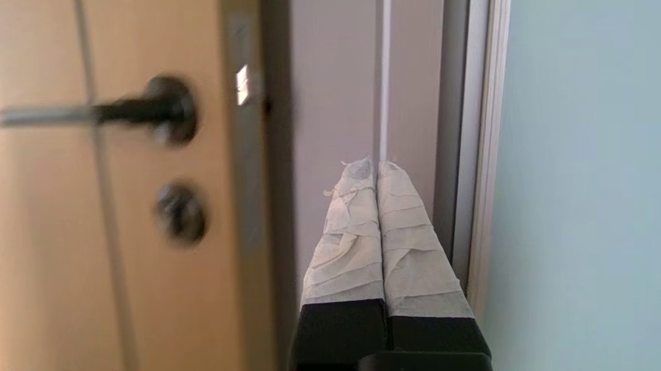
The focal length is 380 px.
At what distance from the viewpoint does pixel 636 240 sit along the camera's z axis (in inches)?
11.35

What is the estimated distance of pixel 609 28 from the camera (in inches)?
11.05

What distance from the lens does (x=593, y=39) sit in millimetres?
288

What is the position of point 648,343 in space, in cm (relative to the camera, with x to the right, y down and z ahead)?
(24.8, 12.3, 28.8)

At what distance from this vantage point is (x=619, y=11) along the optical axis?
0.901ft

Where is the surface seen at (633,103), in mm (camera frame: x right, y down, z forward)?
(225, -61, 277)

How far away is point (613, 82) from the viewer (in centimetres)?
28.4

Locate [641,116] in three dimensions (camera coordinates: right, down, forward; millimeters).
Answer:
(229, -51, 275)

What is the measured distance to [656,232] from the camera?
0.278 metres

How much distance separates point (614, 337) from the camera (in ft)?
1.005

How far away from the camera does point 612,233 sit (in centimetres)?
30.1

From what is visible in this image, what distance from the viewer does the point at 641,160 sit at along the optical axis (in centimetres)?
27.9
